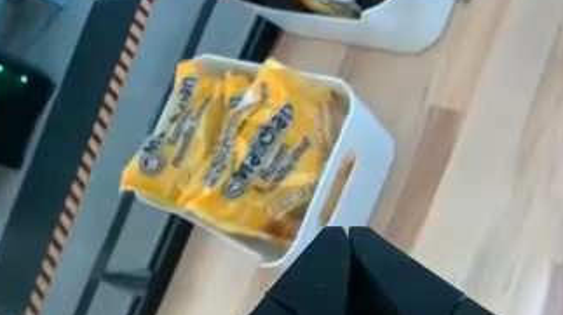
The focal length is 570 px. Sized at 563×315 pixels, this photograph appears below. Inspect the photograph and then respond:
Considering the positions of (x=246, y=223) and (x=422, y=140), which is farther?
(x=422, y=140)

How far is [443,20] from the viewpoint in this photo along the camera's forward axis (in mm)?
442

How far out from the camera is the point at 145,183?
465 mm

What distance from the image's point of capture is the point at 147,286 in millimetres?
539

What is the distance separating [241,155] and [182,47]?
176.7 centimetres

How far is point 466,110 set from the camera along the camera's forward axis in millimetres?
414

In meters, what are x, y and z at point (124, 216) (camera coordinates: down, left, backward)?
(0.206, 0.545, -1.975)

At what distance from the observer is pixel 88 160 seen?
86.08 inches

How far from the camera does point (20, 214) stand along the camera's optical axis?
236.6 cm

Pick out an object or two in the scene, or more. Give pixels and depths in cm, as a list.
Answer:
- yellow bin (250,150): 38.3 cm

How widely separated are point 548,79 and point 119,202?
1.812 m

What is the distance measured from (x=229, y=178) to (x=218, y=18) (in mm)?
1696

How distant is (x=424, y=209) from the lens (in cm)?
40.9

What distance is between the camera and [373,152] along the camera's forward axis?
16.18 inches

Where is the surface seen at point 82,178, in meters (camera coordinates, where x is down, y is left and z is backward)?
(0.080, 0.763, -2.180)

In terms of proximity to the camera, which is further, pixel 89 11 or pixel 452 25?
pixel 89 11

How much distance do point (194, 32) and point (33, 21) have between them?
121.3 centimetres

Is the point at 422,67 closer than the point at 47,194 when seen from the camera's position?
Yes
